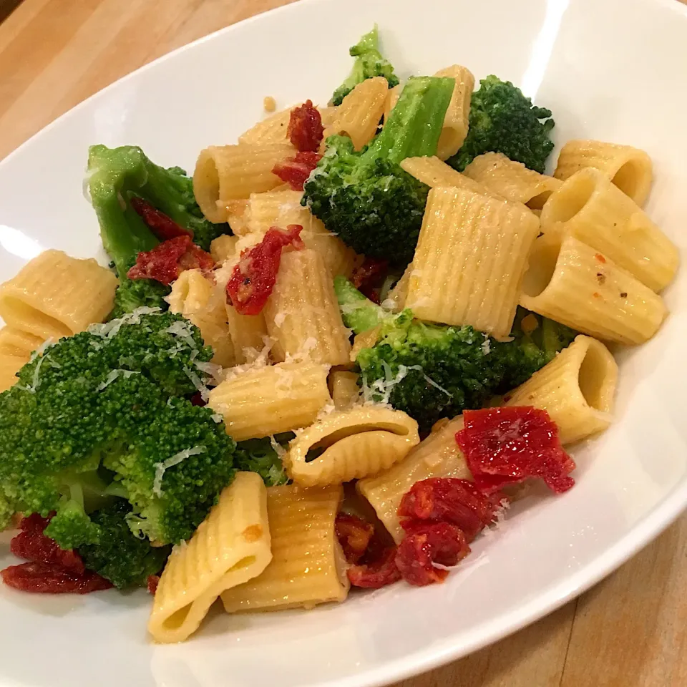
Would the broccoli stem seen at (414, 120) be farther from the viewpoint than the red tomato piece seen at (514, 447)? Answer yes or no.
yes
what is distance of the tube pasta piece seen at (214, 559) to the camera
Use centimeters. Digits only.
25.1
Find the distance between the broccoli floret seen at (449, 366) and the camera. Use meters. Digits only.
0.276
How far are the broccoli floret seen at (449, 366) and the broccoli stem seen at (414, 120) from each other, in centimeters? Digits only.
7.4
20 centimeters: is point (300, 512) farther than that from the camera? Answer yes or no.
yes
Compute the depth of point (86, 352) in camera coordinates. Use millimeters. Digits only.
275
